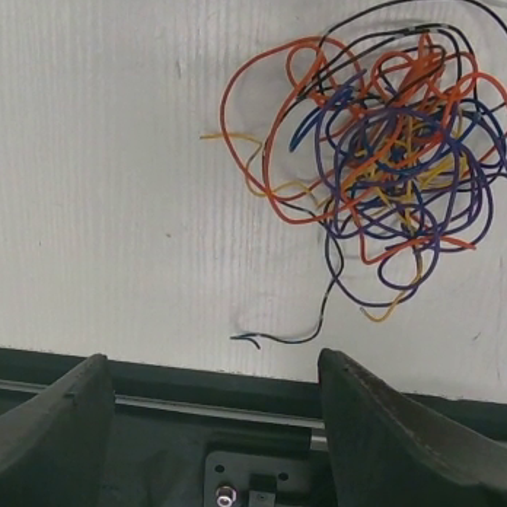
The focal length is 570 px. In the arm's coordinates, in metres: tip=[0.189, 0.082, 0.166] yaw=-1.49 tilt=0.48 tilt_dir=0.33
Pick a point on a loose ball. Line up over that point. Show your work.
Loose ball: pixel (386, 156)
Spot straight below the gripper: (258, 203)
Error right in the picture ≈ 0.056 m
Error up in the picture ≈ 0.032 m
Picture right, in the arm's axes = (cos(yaw), sin(yaw)) = (cos(-1.49), sin(-1.49)) = (0.081, -0.997)
Picture up, in the arm's axes = (-sin(yaw), cos(yaw)) = (0.997, 0.081)
Move = error right × picture right + error up × picture up = 0.056 × (0.081, -0.997) + 0.032 × (0.997, 0.081) = (0.036, -0.053) m
Target = tip + move = (0.189, 0.082) + (0.036, -0.053) = (0.225, 0.029) m
Distance to move = √(0.036² + (-0.053)²) = 0.064 m
Lined up before moving (within 0.02 m)? 0.064 ≥ 0.02, so no
